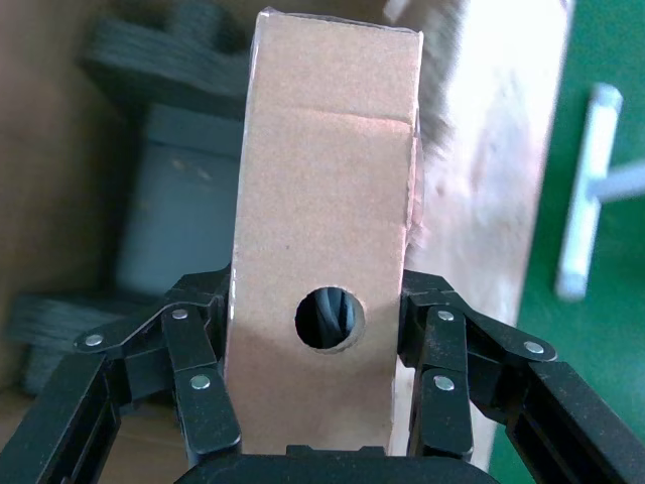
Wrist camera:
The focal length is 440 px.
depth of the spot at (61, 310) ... 35.1cm
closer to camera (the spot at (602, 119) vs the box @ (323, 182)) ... The box @ (323, 182)
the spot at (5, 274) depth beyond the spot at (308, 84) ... 23.1cm
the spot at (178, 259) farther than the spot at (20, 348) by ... 10.2cm
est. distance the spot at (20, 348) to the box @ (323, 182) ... 37.8cm
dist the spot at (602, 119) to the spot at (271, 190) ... 53.5cm
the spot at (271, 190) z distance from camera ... 12.3cm
